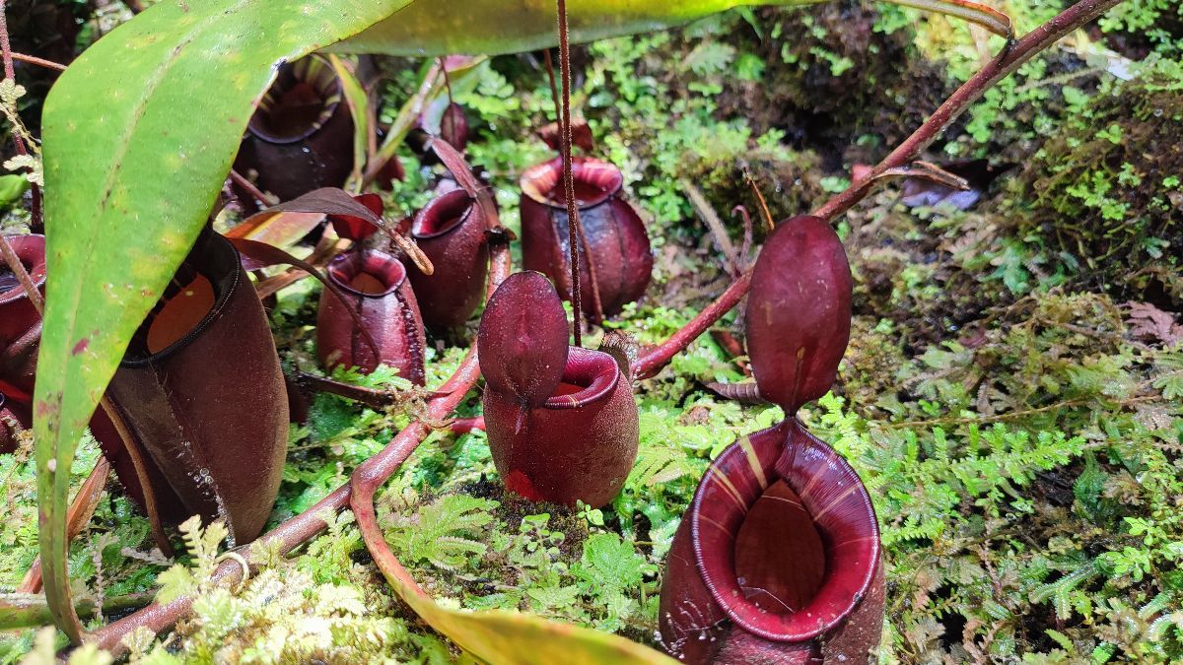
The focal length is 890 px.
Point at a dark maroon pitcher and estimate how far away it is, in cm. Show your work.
Position in the image: (552, 400)
Edges: (505, 282), (592, 504)
Apparent span = sqrt((592 - 505)**2 + (504 - 282)**2) = 238 px
True span ~ 7.5 cm
Depth = focal length * true span / apparent span = 890 * 7.5 / 238 = 28.0 cm
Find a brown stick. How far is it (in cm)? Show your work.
Position in the image: (714, 227)
Edges: (686, 180), (740, 274)
Apparent span = sqrt((740 - 686)**2 + (274 - 180)**2) = 108 px
True span ~ 5.8 cm
Depth = focal length * true span / apparent span = 890 * 5.8 / 108 = 47.8 cm
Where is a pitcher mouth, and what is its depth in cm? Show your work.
Position in the image: (816, 504)
Edges: (757, 433), (816, 634)
Apparent span = sqrt((816 - 757)**2 + (634 - 433)**2) = 209 px
True span ~ 5.7 cm
Depth = focal length * true span / apparent span = 890 * 5.7 / 209 = 24.3 cm
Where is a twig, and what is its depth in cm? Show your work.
Position in the image: (329, 503)
Edges: (116, 655), (507, 276)
Apparent span = sqrt((507 - 116)**2 + (655 - 276)**2) = 545 px
True span ~ 18.5 cm
Depth = focal length * true span / apparent span = 890 * 18.5 / 545 = 30.2 cm
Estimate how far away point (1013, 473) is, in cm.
32.0
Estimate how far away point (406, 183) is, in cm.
51.4
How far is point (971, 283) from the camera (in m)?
0.42
